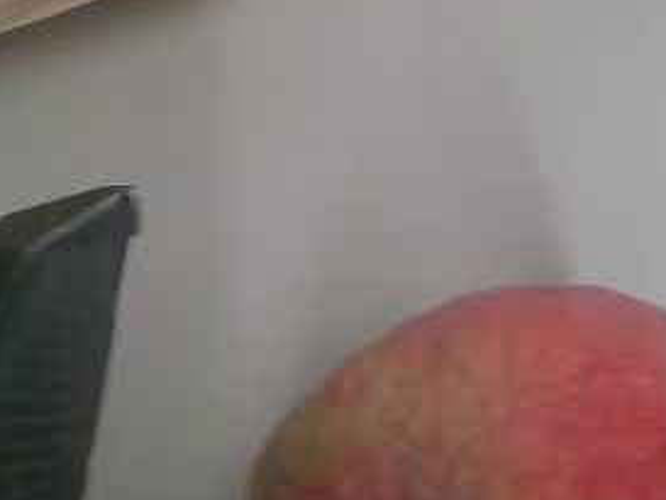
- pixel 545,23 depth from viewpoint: 16.0 cm
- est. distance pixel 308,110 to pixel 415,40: 2.3 cm
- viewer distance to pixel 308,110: 15.1 cm
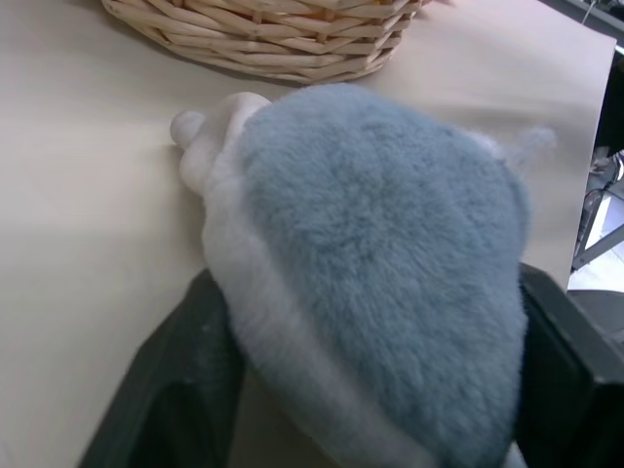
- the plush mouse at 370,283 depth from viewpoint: 6.0 cm
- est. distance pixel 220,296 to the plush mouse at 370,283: 2.8 cm
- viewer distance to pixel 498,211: 6.9 cm
